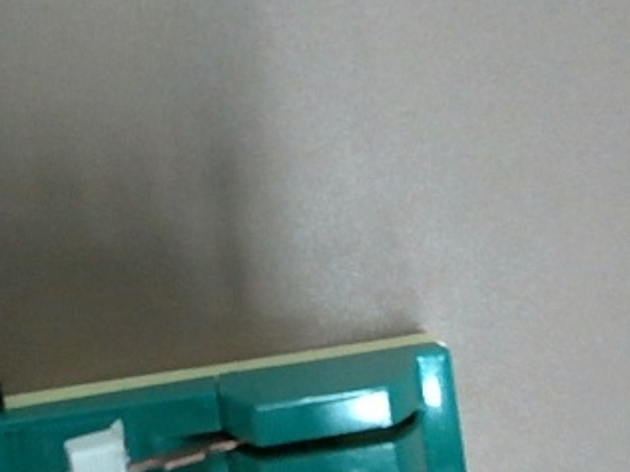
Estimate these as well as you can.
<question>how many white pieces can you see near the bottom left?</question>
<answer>there's one white piece there.</answer>
<question>Order point column 423, row 397 and point column 585, row 176 by distance to the camera: which is closest?</question>
<answer>point column 423, row 397</answer>
<question>In this photo, does point column 94, row 176 lie less than 10 inches from the point the shot was taken from? (yes/no)</question>
<answer>yes</answer>
<question>What is the depth value of point column 351, row 98?</question>
<answer>~7.7 inches</answer>
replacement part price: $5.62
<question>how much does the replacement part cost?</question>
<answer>the replacement part costs $5.62.</answer>
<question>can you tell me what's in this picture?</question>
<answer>a shiny green object with a pale yellowish edge, a white piece and a thin coppery strip sits at the bottom, against a plain greyish surface with a soft shadow.</answer>
<question>Are the camera and the spot at column 321, row 451 separated by more than 12 inches? (yes/no)</question>
<answer>no</answer>
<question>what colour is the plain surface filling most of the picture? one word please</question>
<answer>grey</answer>
